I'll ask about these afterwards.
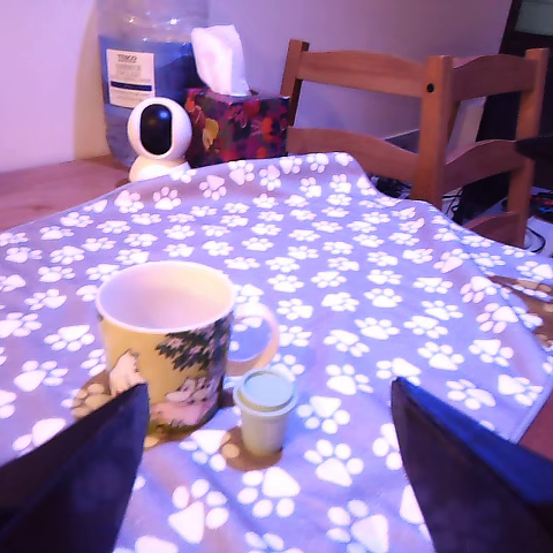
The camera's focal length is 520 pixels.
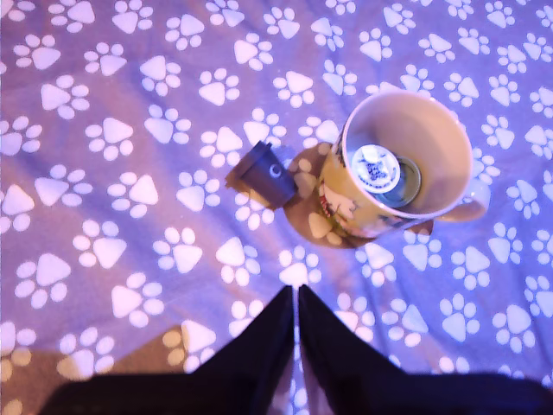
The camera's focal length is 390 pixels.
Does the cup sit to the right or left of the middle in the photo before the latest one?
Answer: left
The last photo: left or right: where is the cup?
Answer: right
